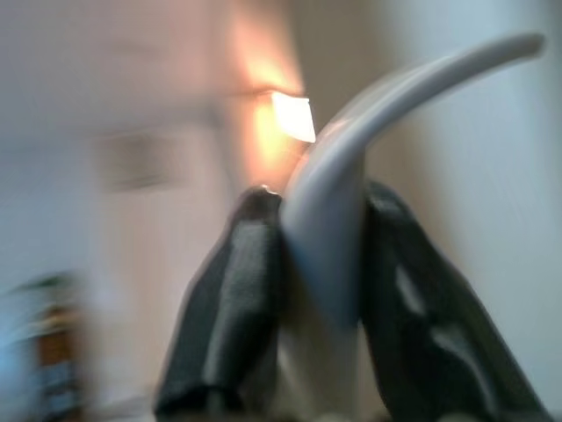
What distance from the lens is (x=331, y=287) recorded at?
0.237 feet

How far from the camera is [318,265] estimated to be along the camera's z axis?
2.79 inches

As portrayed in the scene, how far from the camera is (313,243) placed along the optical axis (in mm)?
70

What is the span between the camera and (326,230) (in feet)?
0.23

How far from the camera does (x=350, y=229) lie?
0.229 ft

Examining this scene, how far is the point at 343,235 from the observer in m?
0.07

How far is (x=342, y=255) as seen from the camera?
0.233ft
